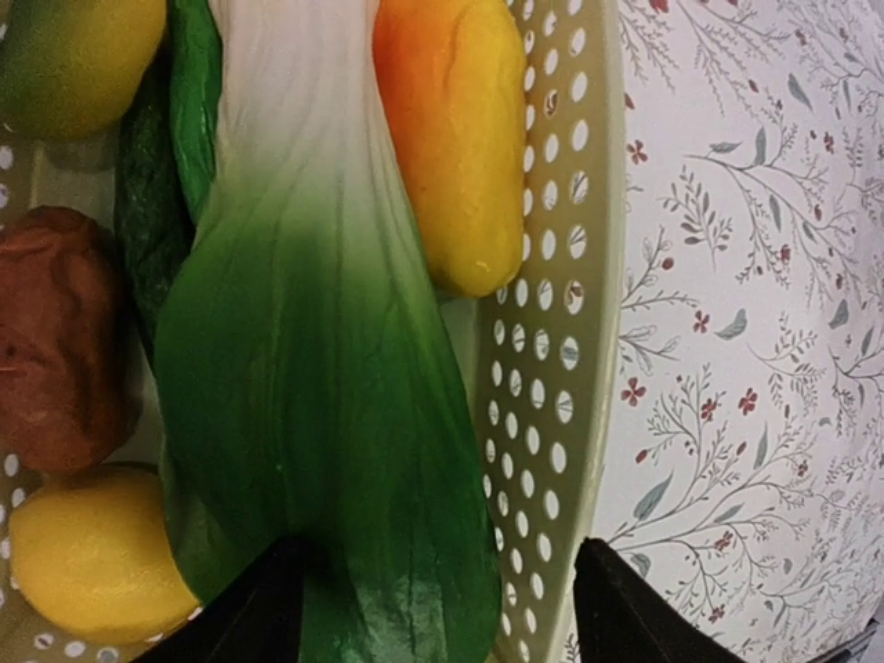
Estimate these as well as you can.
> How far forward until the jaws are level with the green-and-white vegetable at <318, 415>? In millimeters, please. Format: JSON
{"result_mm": 12}
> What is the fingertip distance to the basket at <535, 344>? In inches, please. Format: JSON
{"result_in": 3}
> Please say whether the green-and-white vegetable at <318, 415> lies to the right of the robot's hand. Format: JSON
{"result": false}
